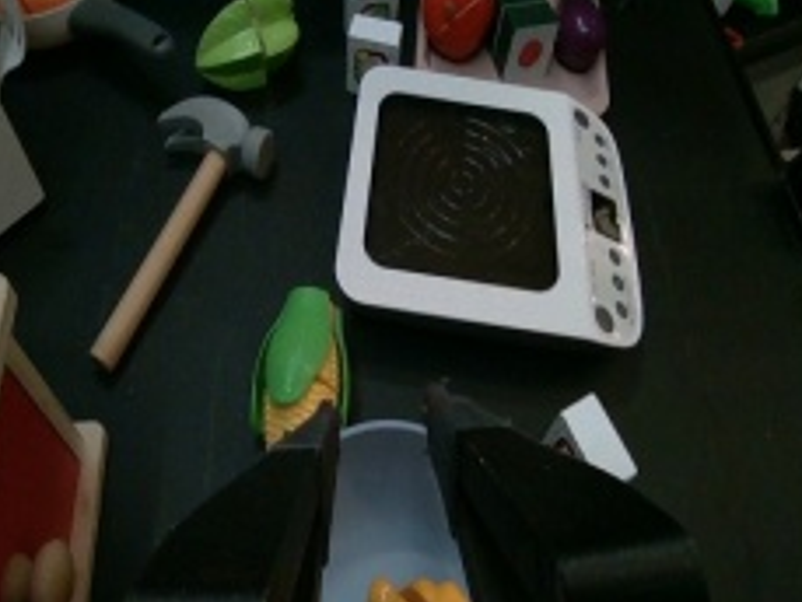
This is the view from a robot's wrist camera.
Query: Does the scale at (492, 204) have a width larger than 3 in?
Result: yes
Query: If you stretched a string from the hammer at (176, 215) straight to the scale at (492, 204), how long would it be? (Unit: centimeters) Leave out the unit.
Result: 18.4
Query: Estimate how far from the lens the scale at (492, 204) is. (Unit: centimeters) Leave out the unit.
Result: 31.2
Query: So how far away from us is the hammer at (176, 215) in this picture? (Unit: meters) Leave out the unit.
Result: 0.324
